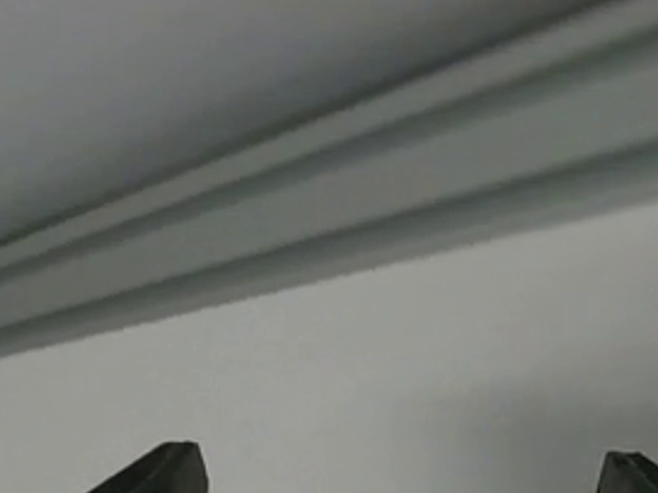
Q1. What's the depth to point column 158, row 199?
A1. approx. 372 millimeters

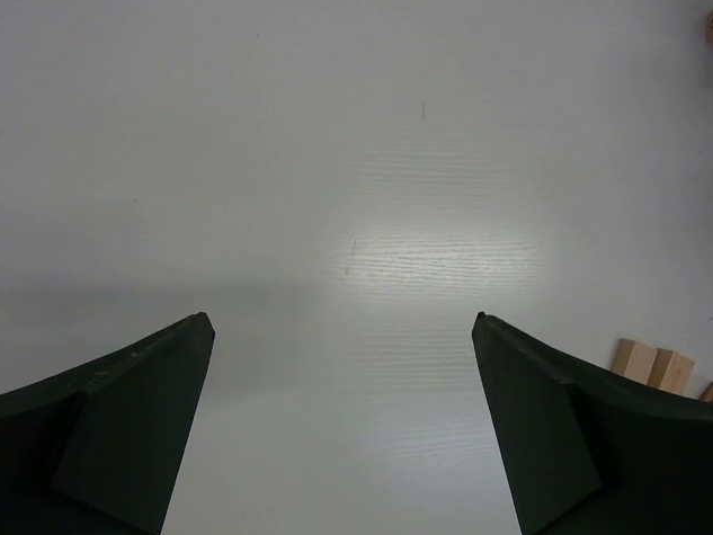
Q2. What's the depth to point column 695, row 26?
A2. approx. 375 millimeters

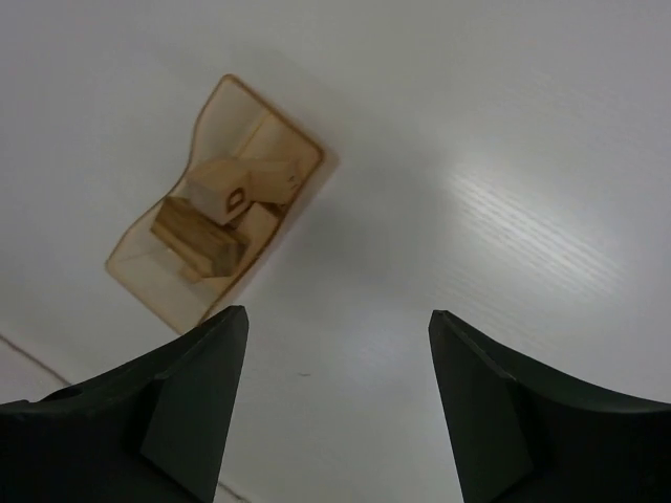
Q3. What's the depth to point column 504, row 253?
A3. approx. 295 millimeters

